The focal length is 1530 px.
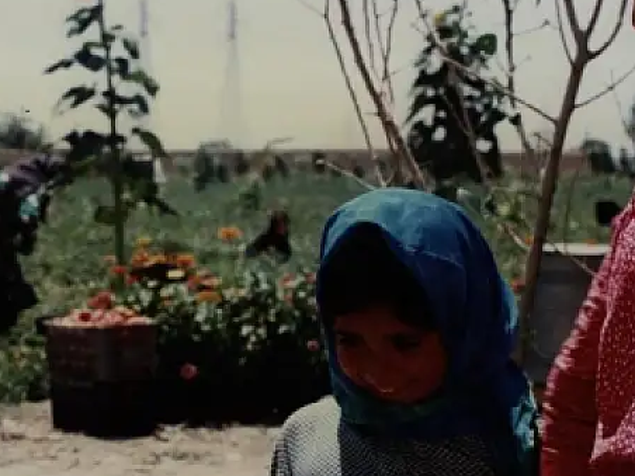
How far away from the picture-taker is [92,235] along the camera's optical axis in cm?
1305

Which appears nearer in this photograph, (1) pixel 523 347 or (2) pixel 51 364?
(1) pixel 523 347

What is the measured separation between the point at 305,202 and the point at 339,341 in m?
14.4

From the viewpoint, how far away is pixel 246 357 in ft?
24.1

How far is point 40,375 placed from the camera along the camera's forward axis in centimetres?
786

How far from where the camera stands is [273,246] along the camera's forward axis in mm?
10366

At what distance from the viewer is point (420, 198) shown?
2121mm

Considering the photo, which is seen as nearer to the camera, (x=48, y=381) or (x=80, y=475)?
(x=80, y=475)

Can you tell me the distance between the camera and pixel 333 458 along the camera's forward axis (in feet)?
7.10

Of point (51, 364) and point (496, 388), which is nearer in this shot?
point (496, 388)

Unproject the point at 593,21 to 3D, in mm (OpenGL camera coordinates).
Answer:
(483, 378, -2716)

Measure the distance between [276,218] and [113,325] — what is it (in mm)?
3486

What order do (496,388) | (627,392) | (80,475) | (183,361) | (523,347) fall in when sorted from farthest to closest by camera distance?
(183,361)
(80,475)
(523,347)
(496,388)
(627,392)

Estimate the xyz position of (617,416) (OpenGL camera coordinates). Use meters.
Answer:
(0.36, -0.21, -1.85)

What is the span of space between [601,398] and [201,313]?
5.61 metres

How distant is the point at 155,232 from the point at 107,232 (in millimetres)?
418

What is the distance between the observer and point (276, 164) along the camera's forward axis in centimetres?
2017

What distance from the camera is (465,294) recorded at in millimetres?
2078

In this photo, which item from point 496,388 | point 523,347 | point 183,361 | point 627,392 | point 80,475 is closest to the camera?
point 627,392

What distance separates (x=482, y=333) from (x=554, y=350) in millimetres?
2178

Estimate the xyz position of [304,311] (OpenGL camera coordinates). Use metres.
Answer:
(-0.07, -0.36, -7.47)

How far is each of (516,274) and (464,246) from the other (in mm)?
7686

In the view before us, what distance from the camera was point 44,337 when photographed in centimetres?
853
